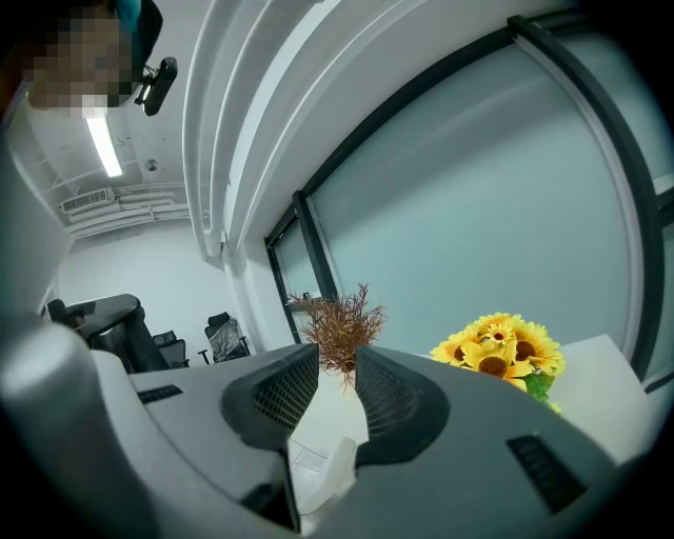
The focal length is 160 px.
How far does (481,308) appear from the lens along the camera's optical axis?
0.51 meters

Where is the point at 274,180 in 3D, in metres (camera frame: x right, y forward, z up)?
(-0.408, 0.929, 0.579)

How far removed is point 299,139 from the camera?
672mm

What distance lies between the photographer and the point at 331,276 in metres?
1.15

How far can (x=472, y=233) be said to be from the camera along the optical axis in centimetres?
49.7

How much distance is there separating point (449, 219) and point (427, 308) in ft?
1.39

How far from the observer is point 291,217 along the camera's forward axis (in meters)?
1.30

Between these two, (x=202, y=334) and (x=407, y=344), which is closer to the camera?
(x=407, y=344)

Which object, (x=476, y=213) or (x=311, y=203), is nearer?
(x=476, y=213)

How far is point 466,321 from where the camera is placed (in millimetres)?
565

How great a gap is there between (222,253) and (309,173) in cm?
186.7

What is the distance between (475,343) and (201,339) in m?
2.99

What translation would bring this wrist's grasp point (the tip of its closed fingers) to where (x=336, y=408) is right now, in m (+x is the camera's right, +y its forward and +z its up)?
(0.007, 0.202, -0.285)

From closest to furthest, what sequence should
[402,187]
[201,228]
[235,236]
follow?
1. [402,187]
2. [201,228]
3. [235,236]

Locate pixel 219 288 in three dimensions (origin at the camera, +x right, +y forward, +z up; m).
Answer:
(-1.903, 2.244, -0.333)

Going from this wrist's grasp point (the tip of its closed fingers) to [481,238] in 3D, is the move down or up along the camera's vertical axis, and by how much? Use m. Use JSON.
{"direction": "up", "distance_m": 0.168}

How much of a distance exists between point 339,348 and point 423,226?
0.61 m

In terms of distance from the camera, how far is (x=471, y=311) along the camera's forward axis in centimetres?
54.4

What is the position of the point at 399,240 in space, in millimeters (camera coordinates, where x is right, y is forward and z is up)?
(309, 742, 137)

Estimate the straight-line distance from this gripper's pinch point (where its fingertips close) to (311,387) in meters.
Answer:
0.03

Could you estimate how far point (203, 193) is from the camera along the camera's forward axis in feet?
6.53

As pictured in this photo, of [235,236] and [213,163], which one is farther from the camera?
[235,236]

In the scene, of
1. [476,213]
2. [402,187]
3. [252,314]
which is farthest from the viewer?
[252,314]

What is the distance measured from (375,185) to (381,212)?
146 millimetres

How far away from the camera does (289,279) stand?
1.74 meters

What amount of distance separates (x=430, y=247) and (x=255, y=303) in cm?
194.8

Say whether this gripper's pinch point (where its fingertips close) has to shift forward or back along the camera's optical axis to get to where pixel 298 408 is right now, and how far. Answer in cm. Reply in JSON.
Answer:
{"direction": "back", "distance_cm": 2.9}
